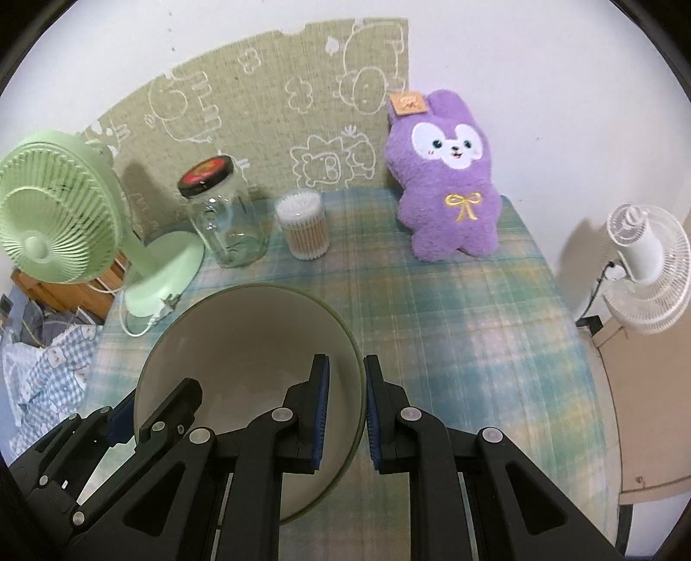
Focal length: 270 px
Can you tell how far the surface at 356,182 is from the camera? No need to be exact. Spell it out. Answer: Thirty-nine centimetres
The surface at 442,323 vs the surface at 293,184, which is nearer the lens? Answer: The surface at 442,323
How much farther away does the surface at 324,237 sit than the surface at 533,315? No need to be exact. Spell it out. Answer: Eight centimetres
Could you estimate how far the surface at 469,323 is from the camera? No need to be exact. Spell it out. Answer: Twenty-six centimetres
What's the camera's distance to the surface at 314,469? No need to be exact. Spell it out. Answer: Six centimetres
